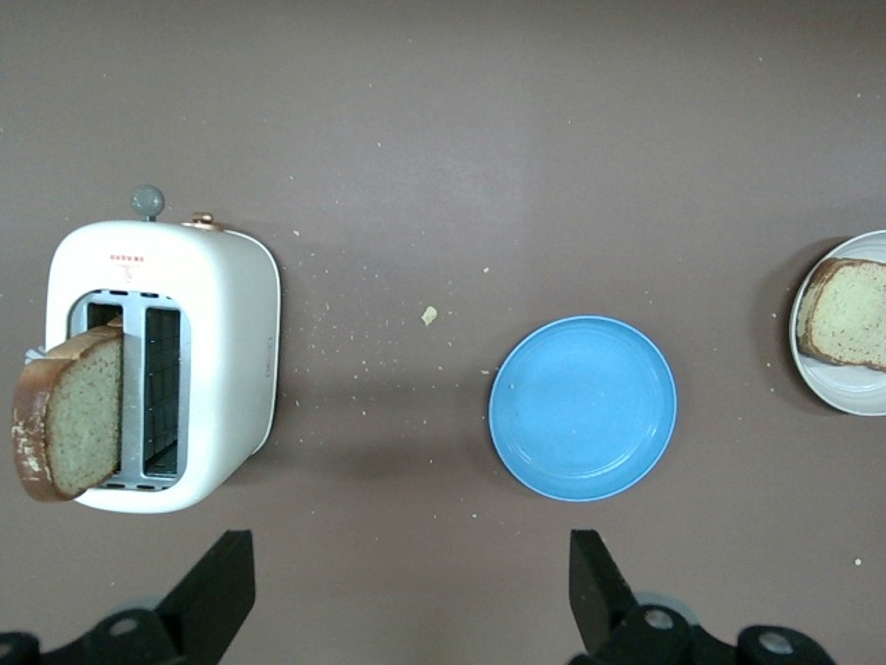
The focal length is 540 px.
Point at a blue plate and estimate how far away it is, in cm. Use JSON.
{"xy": [583, 402], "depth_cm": 57.4}
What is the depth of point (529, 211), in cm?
55.2
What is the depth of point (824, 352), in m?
0.55
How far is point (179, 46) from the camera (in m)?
0.52
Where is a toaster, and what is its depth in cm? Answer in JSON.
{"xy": [191, 287], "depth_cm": 38.8}
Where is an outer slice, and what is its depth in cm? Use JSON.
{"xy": [65, 405], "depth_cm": 34.0}
